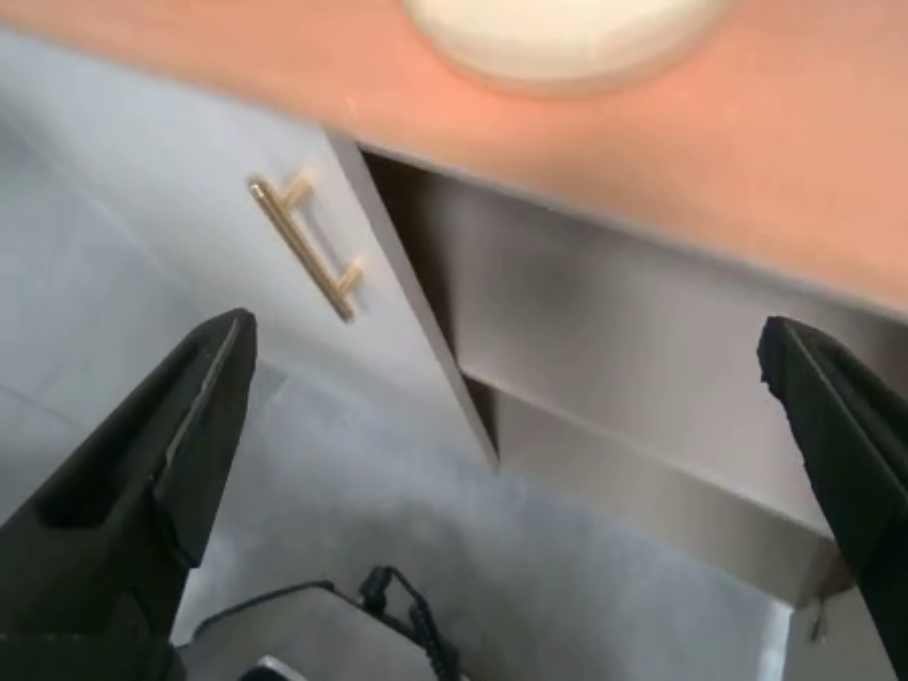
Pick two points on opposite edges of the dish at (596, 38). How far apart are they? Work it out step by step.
Actual size ≈ 9.8 cm
Edge pixels: (429, 38), (697, 38)
Apparent size = 697 - 429 = 268 px
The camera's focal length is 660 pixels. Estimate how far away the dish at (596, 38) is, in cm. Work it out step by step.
Distance = focal length * actual size / apparent size = 660 * 9.8 / 268 = 24.1 cm
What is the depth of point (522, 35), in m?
0.23
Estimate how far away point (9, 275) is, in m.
0.65
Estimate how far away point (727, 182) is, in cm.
21.9
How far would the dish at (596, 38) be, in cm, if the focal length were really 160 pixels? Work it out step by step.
Distance = focal length * actual size / apparent size = 160 * 9.8 / 268 = 5.9 cm
